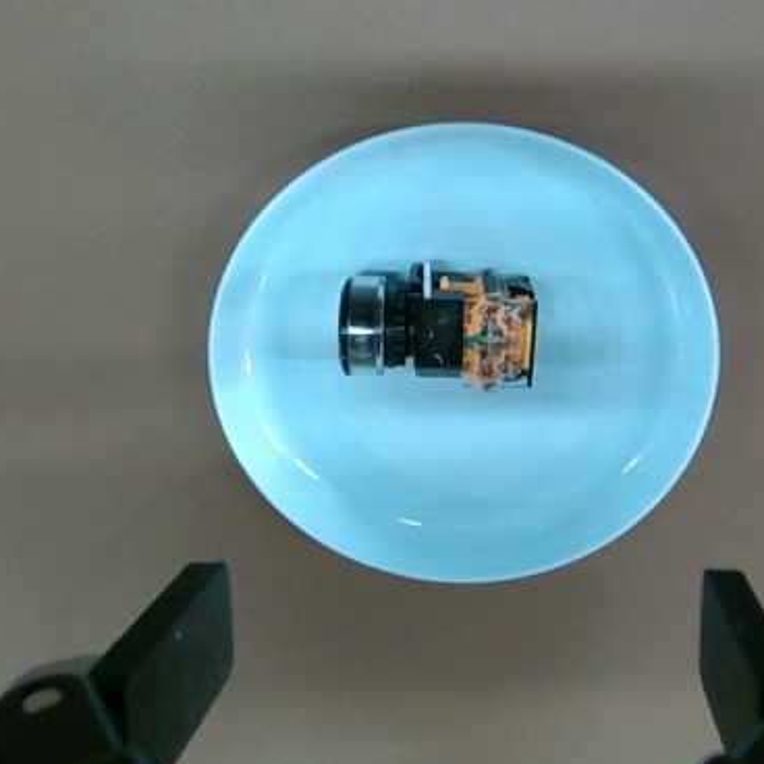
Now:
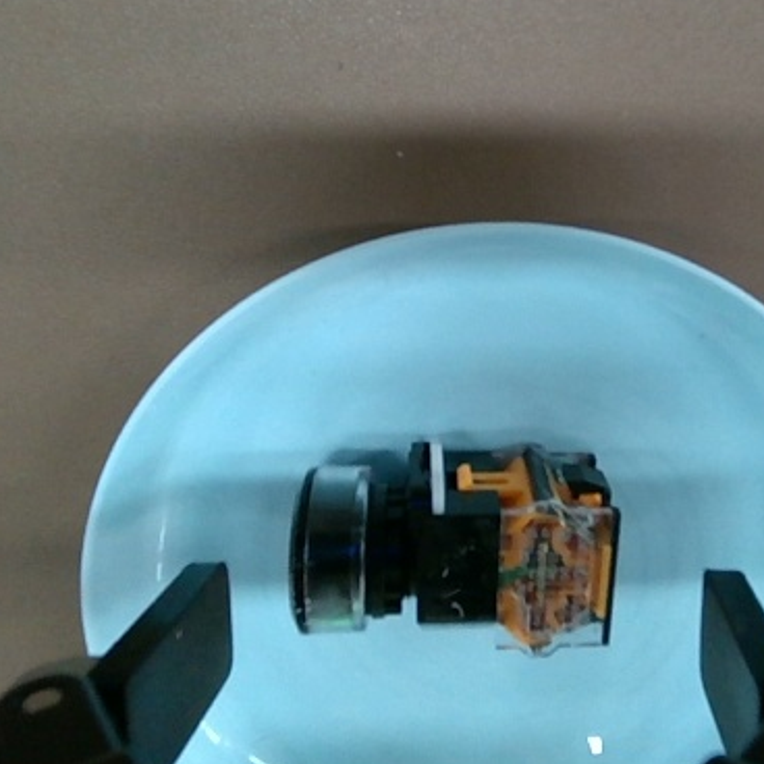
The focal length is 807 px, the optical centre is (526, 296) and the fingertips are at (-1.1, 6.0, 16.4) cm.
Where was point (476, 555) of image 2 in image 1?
[450, 325]
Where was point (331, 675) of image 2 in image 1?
[355, 411]
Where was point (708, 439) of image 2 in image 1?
[602, 269]
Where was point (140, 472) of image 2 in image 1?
[245, 278]
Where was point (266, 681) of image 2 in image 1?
[314, 415]
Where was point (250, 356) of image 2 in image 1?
[312, 206]
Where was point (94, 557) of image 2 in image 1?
[218, 330]
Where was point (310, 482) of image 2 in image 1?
[348, 286]
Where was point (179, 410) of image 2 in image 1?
[269, 239]
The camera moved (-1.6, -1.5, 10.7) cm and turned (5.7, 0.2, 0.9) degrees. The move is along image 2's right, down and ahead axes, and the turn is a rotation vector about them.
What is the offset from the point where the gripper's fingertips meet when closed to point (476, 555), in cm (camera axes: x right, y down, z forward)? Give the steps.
Match in image 1: (450, 325)
Lens distortion: small
Corrected for the turn = (450, 325) rotated by (-5.7, -0.2, -0.9) degrees = (448, 407)
Disparity in y = 407 - 555 = -148 px
Pixels from centre = 407 - 296 = 111 px
Depth = (focal length * move down - pixels from centre * move ahead) / disparity = (807 * (-1.5) - 111 * 10.7) / (-148) = (-1210.5 - 1187.7) / (-148) = -2398.2 / (-148) = 16.2 cm
Right of the camera = (x - centre x) * depth / focal length = (476 - 526) * 16.2 / 807 = -1.0 cm
Down from the camera = (y - centre y) * depth / focal length = (555 - 296) * 16.2 / 807 = 5.2 cm
Offset = (right, down, depth) - fingertips = (-1.0, 5.2, 16.2) - (-1.1, 6.0, 16.4) = (0.1, -0.8, -0.2) cm
Between the fingers? yes
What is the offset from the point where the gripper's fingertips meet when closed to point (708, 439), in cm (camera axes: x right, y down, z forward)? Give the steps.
Match in image 1: (602, 269)
Lens distortion: small
Corrected for the turn = (602, 269) rotated by (-5.7, -0.2, -0.9) degrees = (599, 348)
Disparity in x = 599 - 708 = -109 px
Pixels from centre = 599 - 526 = 73 px
Depth = (focal length * move right - pixels from centre * move ahead) / disparity = (807 * (-1.6) - 73 * 10.7) / (-109) = (-1291.2 - 781.1) / (-109) = -2072.3 / (-109) = 19.0 cm
Right of the camera = (x - centre x) * depth / focal length = (708 - 526) * 19.0 / 807 = 4.3 cm
Down from the camera = (y - centre y) * depth / focal length = (439 - 296) * 19.0 / 807 = 3.4 cm
Offset = (right, down, depth) - fingertips = (4.3, 3.4, 19.0) - (-1.1, 6.0, 16.4) = (5.4, -2.6, 2.6) cm
Between the fingers? no
